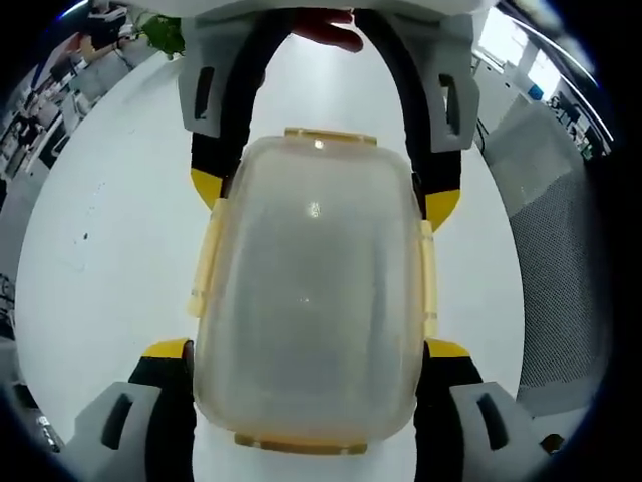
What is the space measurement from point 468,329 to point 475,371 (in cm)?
11.9

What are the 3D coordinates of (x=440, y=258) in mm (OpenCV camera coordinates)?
(119, 14, 175)

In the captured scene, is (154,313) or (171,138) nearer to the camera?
(154,313)

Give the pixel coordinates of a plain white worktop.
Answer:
[111,251]

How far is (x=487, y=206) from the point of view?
0.657ft

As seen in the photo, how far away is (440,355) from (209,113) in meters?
0.15

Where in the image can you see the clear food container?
[308, 301]

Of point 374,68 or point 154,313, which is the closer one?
point 154,313

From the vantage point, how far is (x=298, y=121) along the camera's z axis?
0.774 feet

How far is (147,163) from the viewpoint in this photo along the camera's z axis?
217 millimetres

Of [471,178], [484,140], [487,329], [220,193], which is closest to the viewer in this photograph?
[220,193]

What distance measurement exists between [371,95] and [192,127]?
299mm

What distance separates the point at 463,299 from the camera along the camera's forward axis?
0.16 metres

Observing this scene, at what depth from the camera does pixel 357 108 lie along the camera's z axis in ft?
0.82

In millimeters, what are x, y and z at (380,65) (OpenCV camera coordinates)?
(146, -393, 331)

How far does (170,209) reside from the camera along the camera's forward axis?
18.9 centimetres

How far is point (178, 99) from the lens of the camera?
280 mm

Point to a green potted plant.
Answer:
[159,35]

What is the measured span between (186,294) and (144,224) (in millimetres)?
106

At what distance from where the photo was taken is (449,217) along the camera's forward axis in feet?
0.63
